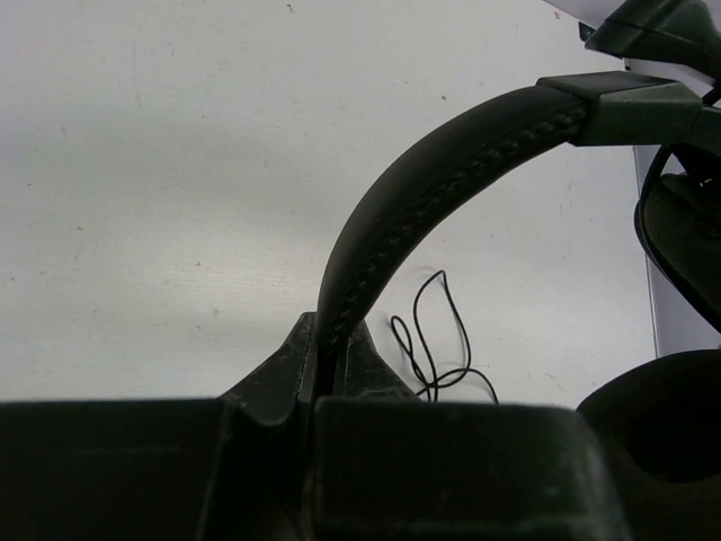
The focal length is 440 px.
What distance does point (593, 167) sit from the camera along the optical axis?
0.662 meters

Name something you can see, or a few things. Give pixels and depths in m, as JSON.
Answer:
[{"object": "headband", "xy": [451, 170], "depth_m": 0.092}]

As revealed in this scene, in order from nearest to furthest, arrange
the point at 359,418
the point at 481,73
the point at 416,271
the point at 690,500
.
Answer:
the point at 359,418, the point at 690,500, the point at 416,271, the point at 481,73

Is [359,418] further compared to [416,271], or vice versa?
[416,271]

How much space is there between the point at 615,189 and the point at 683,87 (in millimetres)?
688

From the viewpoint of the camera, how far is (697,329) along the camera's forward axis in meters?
0.674

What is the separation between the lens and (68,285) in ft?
1.122

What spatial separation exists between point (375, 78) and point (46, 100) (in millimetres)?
322

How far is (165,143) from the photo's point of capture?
38.9 centimetres

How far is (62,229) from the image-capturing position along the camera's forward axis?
1.133 ft

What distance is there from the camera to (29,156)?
0.342 metres

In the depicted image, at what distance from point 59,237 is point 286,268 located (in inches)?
7.37

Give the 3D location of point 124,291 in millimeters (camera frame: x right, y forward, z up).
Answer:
(-186, 359, -14)

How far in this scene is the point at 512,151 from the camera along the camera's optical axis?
89mm

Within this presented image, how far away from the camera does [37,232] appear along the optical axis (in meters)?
0.338

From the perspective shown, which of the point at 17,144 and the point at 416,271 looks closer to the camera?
the point at 17,144

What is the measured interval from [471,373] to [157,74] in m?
0.442

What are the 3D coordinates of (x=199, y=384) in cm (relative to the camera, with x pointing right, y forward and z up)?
(-12.9, 37.5, -9.4)
